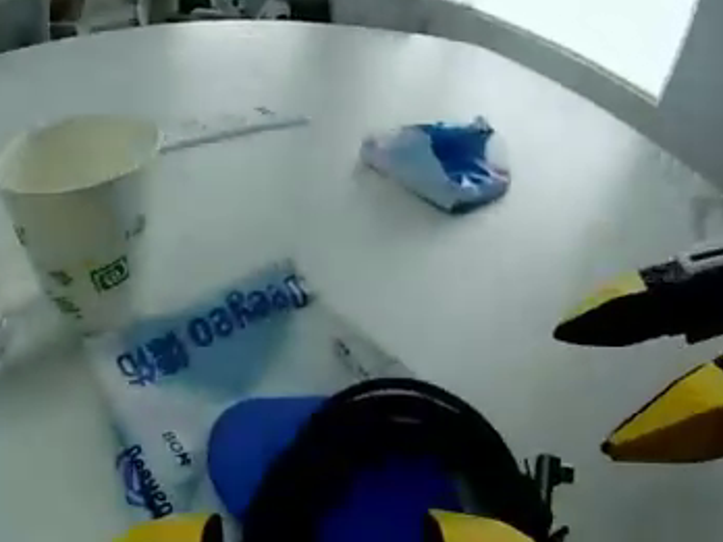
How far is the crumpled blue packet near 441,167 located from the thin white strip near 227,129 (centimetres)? About 18.5 centimetres.
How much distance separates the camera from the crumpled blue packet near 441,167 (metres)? It's about 0.331 metres away.
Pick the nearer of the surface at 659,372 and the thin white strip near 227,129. The surface at 659,372 sits closer.
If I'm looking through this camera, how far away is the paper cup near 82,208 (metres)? Maybe 0.134 metres.
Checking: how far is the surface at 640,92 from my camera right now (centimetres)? That's 161.7 centimetres.
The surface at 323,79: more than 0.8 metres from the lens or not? No
